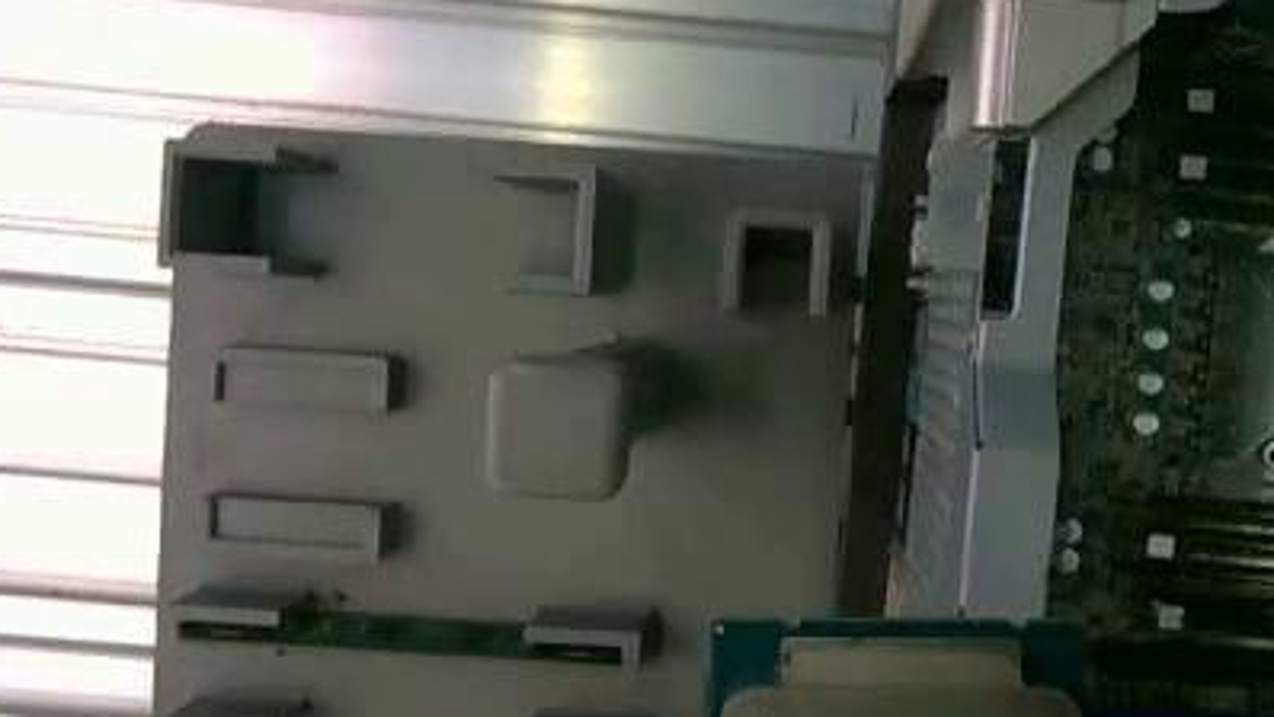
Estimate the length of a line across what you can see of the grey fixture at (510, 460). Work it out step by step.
Physical span ≈ 21.7 cm
Opposite edges: (164, 450), (845, 471)
Span in the image = √((845 − 164)² + (471 − 450)²) = 681 px
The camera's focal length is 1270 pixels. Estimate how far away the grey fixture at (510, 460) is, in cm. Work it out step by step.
Depth = focal length × physical span ÷ span in the image = 1270 × 21.7 ÷ 681 = 40.5 cm
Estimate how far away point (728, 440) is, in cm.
40.7
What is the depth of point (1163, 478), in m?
0.40
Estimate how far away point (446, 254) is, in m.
0.40
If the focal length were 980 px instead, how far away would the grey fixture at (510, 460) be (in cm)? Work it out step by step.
Depth = focal length × physical span ÷ span in the image = 980 × 21.7 ÷ 681 = 31.2 cm
